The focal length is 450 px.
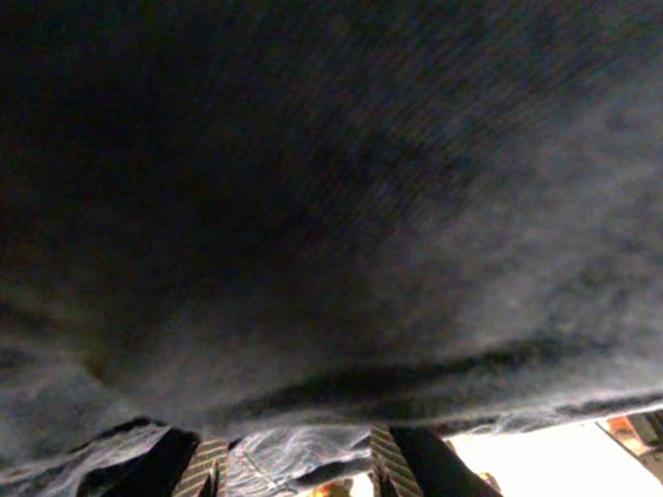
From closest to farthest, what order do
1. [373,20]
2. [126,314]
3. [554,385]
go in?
[373,20], [126,314], [554,385]

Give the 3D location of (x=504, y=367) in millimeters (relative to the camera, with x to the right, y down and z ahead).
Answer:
(31, 21, 82)

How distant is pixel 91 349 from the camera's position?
2.64 inches

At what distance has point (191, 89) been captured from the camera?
0.149ft

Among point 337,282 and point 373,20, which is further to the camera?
point 337,282

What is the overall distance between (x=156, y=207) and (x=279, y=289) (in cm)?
2.0

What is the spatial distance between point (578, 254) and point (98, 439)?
0.089m

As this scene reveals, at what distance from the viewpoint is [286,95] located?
0.154ft

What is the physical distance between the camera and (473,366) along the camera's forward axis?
8.2 cm

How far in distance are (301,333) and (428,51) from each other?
4.4 cm

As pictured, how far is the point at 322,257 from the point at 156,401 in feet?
0.135

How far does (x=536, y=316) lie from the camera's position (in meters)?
0.077

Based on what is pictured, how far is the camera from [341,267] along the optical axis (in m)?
0.062

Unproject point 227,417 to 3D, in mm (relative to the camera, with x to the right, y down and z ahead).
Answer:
(-19, 31, 80)

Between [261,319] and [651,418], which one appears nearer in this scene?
[261,319]

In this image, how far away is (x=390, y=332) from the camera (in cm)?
7.2

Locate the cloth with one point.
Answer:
(293, 463)

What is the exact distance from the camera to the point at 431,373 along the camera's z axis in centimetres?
8.0
